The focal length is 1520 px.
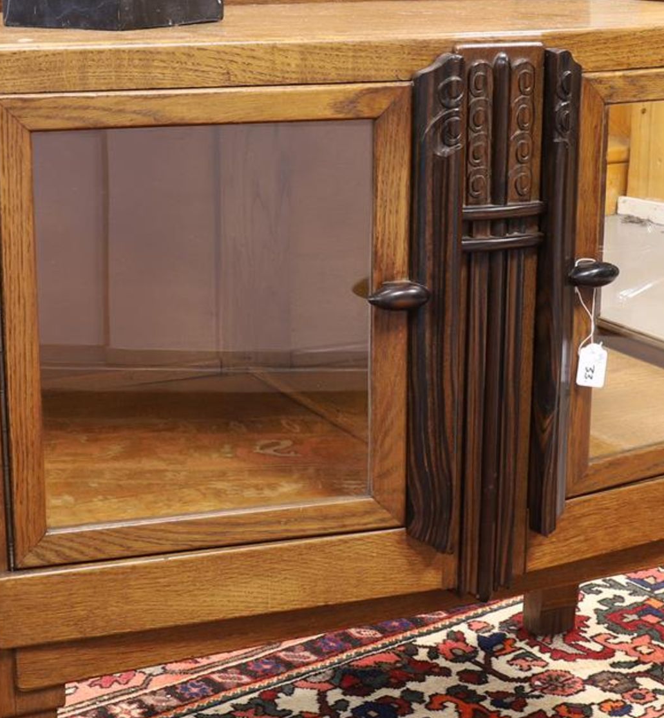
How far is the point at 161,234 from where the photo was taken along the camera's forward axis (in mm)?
1467

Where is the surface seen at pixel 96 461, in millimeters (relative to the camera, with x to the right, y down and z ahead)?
(-223, 97, 1444)

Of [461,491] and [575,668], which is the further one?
[575,668]

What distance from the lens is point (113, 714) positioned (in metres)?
2.00

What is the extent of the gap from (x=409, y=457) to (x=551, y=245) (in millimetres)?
241

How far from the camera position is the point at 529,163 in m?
1.41

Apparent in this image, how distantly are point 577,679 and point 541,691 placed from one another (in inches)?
2.5

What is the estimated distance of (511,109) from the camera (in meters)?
1.39

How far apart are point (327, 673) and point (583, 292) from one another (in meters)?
0.85

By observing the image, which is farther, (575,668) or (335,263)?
(575,668)

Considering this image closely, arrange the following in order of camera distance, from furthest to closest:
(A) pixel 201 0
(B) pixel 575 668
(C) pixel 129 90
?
(B) pixel 575 668, (A) pixel 201 0, (C) pixel 129 90

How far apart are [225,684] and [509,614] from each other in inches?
19.1

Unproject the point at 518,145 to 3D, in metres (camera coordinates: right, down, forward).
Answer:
(0.17, -0.20, 1.40)

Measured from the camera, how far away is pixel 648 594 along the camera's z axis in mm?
2398

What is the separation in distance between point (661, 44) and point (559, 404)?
361mm

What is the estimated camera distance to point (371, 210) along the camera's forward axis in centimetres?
137

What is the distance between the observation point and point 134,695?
205cm

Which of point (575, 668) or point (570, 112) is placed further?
point (575, 668)

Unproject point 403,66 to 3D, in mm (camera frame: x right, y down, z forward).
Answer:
(63, -259, 1352)

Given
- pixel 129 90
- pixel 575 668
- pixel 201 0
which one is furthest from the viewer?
pixel 575 668

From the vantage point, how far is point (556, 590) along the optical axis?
85.5 inches

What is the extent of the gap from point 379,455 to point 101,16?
48 centimetres

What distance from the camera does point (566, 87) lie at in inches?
55.3
